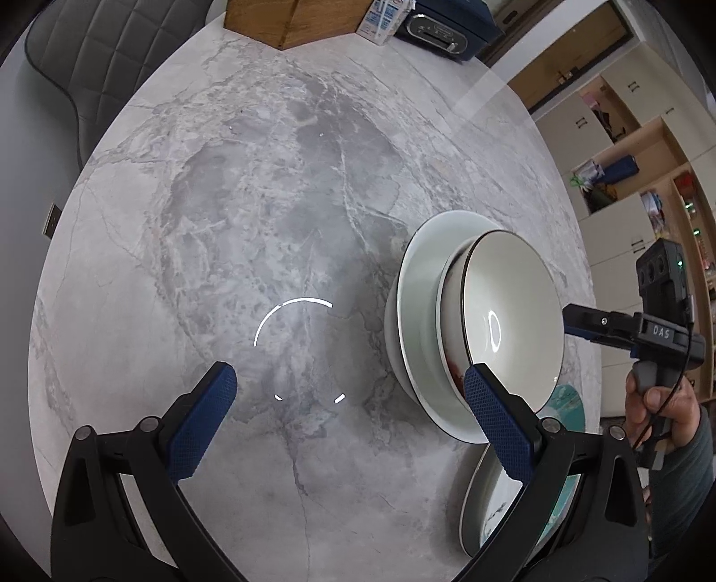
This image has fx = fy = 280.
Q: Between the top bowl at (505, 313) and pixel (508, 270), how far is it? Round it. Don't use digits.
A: Three centimetres
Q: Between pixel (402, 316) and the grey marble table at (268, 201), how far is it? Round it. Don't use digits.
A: Thirteen centimetres
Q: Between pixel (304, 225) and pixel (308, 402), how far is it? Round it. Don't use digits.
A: Twelve centimetres
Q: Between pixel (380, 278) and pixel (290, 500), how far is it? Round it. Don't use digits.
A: Seventeen centimetres
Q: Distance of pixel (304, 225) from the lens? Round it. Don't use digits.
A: Twenty centimetres
